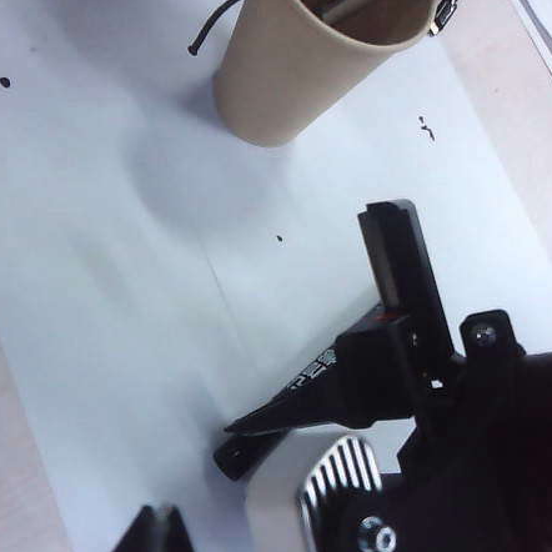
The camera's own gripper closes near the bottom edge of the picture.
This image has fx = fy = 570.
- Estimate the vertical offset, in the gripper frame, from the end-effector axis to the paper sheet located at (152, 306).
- Go 1.9 inches down.
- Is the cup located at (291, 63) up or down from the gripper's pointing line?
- You'd move up.
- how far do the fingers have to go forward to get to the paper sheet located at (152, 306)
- 6.2 inches more.
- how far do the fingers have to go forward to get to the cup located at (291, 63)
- Roughly 7.1 inches ahead of the tips.
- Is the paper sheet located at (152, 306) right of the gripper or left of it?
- Pretty sure it's left.
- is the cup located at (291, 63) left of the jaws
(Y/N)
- N.
